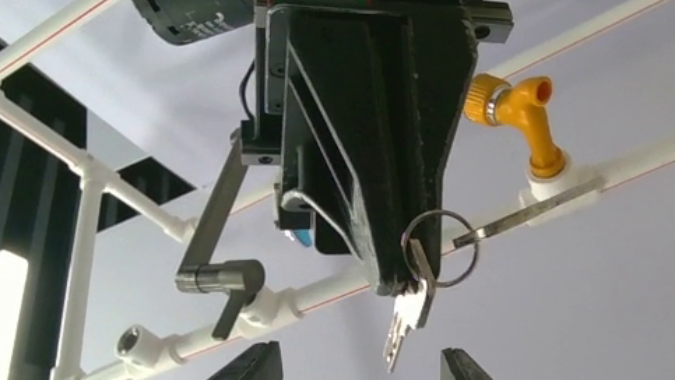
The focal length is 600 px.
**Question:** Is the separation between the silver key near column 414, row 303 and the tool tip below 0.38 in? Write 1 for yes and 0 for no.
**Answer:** 0

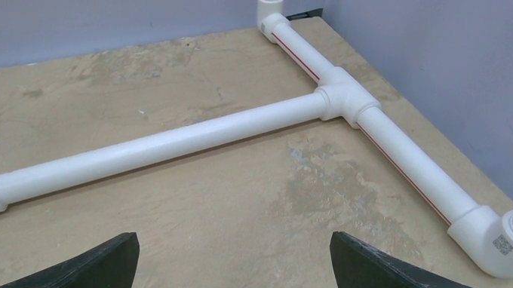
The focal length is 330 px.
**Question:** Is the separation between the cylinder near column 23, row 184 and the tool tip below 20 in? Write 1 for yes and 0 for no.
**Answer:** 1

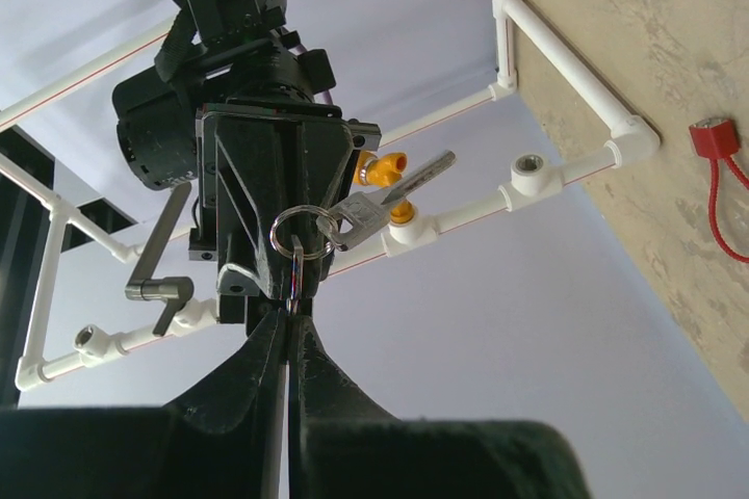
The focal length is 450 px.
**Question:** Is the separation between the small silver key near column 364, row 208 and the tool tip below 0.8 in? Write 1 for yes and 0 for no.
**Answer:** 0

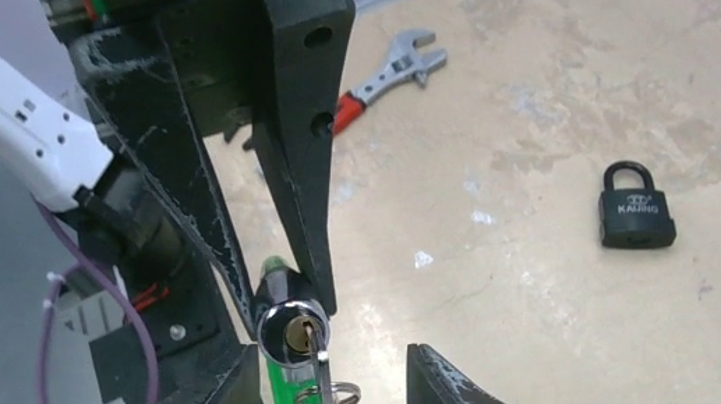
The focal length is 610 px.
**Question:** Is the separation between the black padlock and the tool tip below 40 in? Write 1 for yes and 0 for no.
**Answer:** 1

